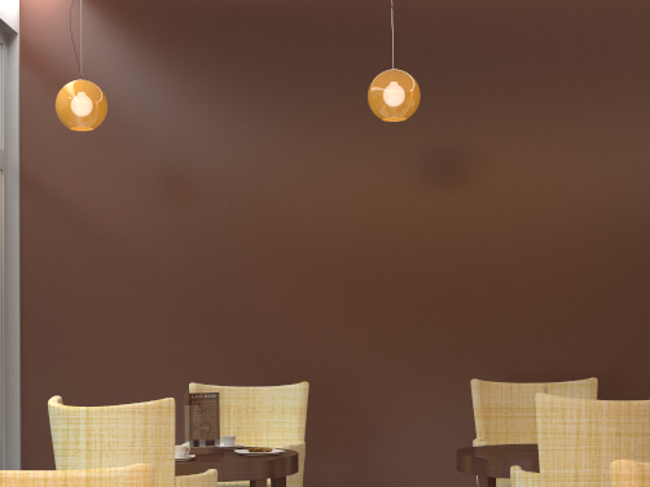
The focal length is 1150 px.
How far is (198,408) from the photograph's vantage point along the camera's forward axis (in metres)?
5.88

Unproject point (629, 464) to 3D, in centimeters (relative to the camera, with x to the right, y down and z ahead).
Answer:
(54, 39, 203)

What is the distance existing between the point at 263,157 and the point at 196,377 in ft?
5.30

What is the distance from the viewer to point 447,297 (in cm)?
781

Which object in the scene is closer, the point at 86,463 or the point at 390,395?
the point at 86,463

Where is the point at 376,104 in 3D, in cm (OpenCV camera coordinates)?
(28, -78, 647)

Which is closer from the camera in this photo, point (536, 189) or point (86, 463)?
point (86, 463)

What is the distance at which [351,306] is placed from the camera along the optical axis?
7.92 meters

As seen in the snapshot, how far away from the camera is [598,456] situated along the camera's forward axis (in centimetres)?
469

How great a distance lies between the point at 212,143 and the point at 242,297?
111cm

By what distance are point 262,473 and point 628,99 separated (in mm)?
3696

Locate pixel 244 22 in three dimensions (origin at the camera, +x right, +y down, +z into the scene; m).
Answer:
(-0.58, -1.56, 8.18)

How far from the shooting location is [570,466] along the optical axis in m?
4.72

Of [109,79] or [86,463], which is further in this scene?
[109,79]

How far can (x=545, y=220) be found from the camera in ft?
25.3

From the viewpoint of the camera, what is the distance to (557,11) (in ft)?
25.6

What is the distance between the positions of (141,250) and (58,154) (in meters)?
0.92

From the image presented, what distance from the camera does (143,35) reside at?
823cm

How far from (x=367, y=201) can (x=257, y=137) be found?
2.96 feet

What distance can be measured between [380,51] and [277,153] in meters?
1.00

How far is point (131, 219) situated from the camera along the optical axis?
320 inches
